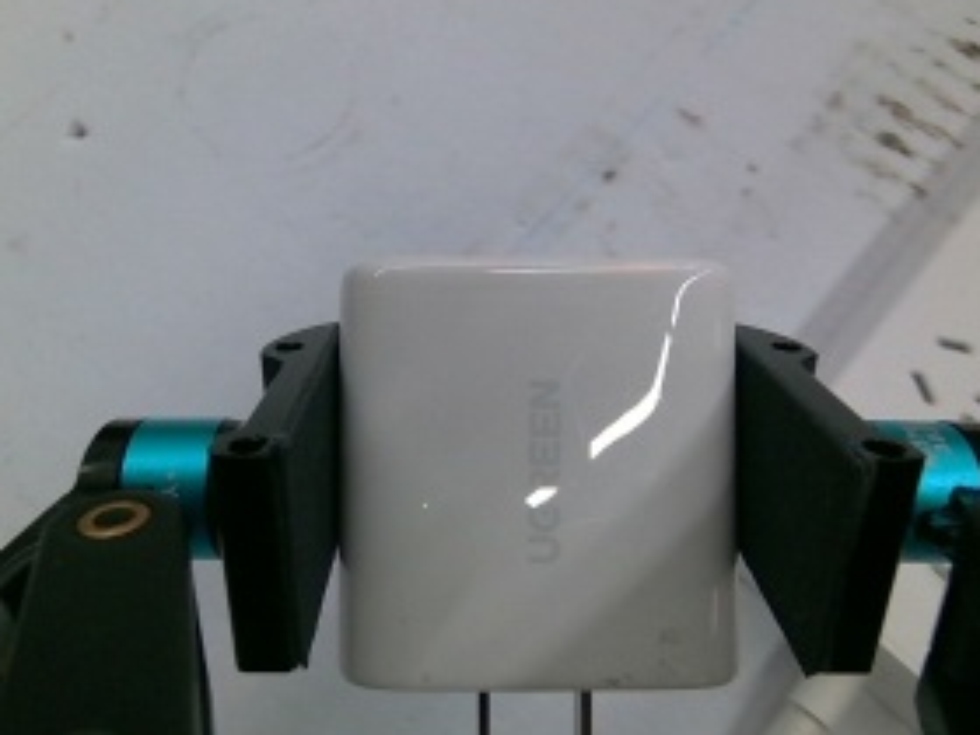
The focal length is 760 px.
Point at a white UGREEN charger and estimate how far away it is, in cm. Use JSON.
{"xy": [540, 372], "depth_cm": 9.3}
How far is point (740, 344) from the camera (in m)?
0.097
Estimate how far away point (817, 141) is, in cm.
22.1
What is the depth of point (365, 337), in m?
0.094
